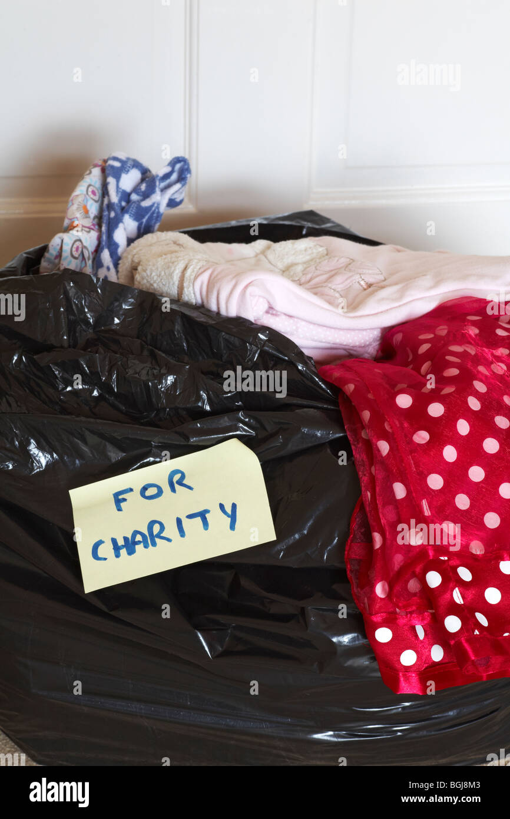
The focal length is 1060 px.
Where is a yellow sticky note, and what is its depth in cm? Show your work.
Position in the image: (170, 514)
Endpoints: (79, 544), (264, 485)
Apparent span = √((264 − 79)² + (544 − 485)²) = 194 px
Physical span ≈ 12.4 cm
Distance from the camera = focal length × physical span / apparent span = 1060 × 12.4 / 194 = 67.8 cm
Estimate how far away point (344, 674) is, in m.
0.68
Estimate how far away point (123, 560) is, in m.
0.67
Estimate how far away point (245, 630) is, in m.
0.68
